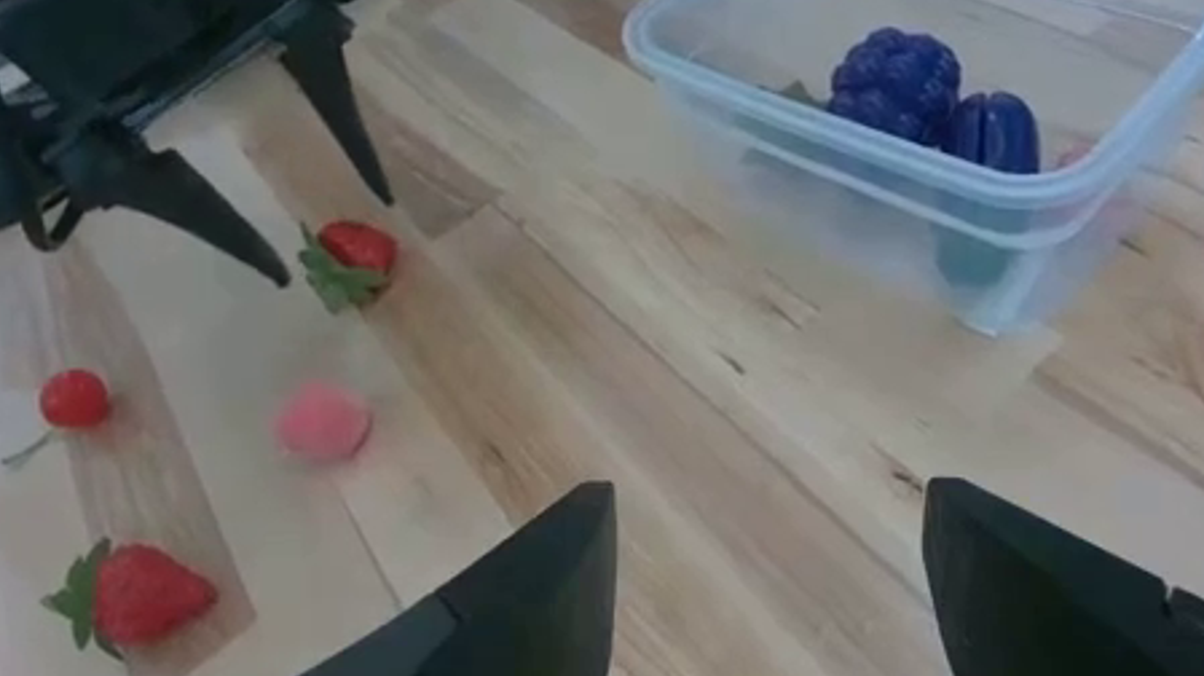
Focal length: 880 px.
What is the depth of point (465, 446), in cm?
32.0
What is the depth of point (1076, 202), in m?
0.221
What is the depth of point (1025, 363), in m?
0.283
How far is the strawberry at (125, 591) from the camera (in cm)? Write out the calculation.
Real size ~ 3.9 cm
Edges: (92, 549), (162, 637)
Size in the image = sqrt((162 - 92)**2 + (637 - 549)**2) = 112 px
Distance = focal length * real size / size in the image = 880 * 3.9 / 112 = 30.6 cm
